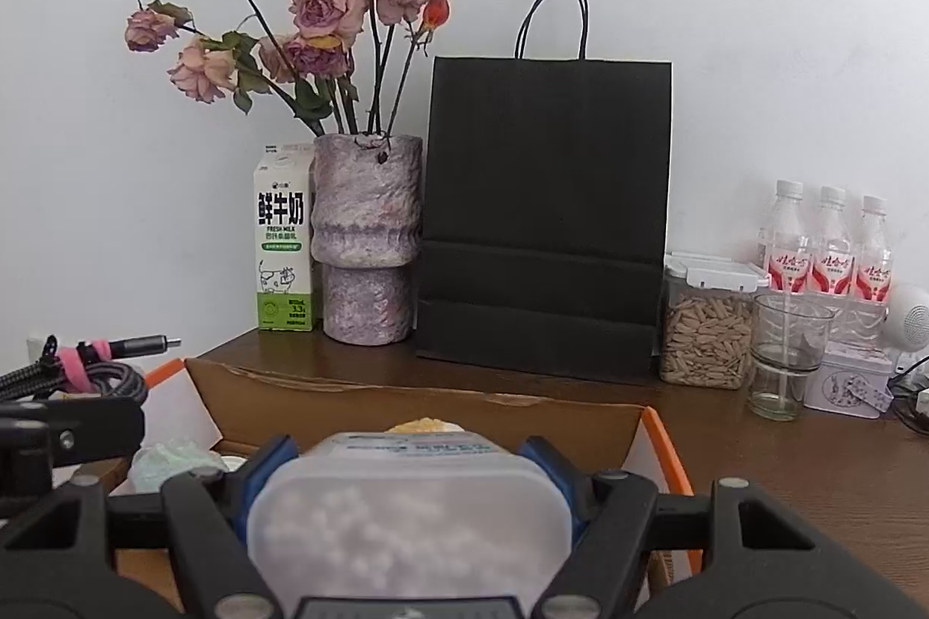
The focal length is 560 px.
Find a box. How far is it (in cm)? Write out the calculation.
Position in the image: (286, 279)
Opposite edges: (281, 146), (288, 329)
Size in pixels = √((288 - 281)² + (329 - 146)²) = 183 px
True size ≈ 23.1 cm
Depth = focal length · true size / size in pixels = 560 · 23.1 / 183 = 70.7 cm
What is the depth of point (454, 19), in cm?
62.2
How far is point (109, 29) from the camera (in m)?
0.809
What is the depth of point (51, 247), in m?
0.979
